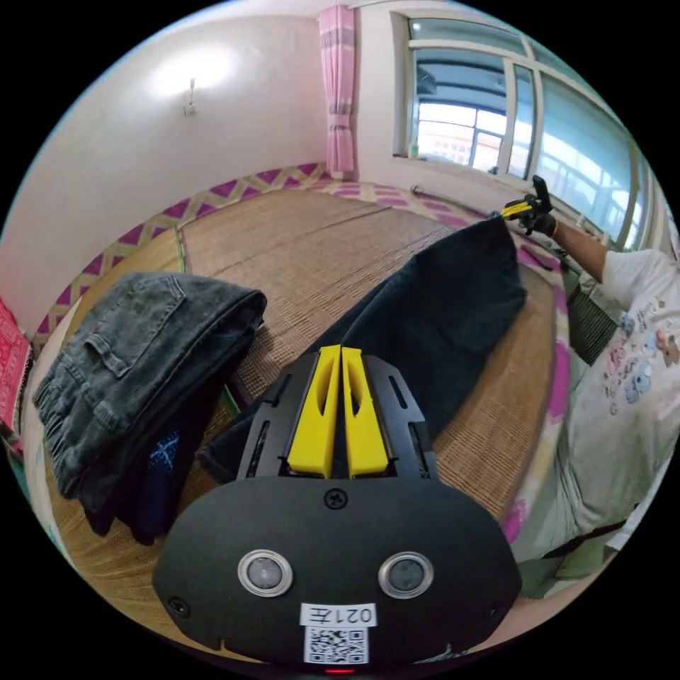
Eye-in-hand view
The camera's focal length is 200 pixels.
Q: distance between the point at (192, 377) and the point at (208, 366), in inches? 1.0
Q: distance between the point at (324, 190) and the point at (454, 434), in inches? 65.9
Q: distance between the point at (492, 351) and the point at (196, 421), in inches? 19.4
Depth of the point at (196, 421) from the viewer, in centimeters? 21.4
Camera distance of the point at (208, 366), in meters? 0.210
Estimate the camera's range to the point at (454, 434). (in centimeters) 23.0
